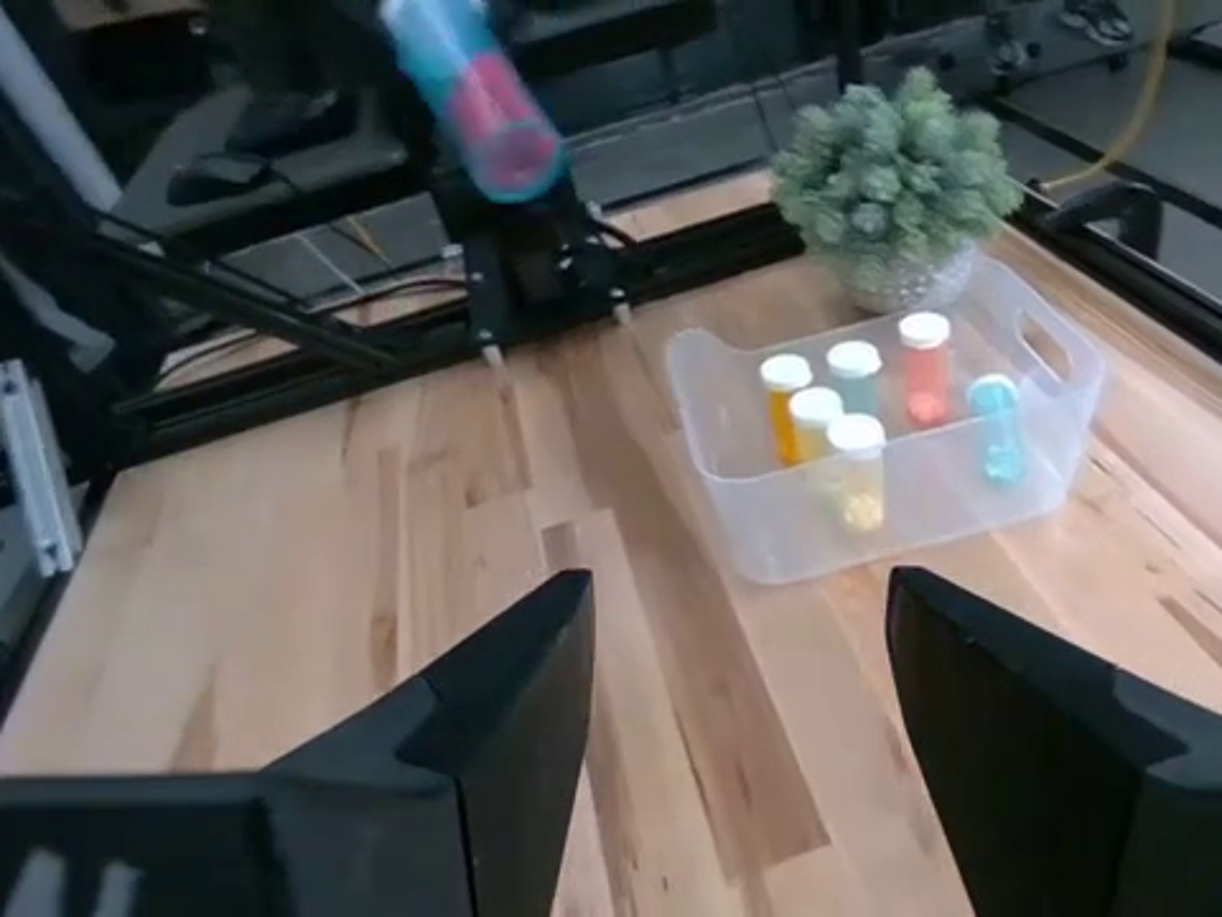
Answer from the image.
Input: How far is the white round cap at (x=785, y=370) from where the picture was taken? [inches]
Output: about 17.6 inches
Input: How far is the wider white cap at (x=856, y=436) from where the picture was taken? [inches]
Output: about 15.6 inches
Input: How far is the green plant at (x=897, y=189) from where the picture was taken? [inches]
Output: about 19.3 inches
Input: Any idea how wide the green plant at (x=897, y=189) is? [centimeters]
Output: about 14.0 centimeters
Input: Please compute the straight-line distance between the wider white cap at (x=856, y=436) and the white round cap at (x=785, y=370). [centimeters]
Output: about 6.8 centimeters
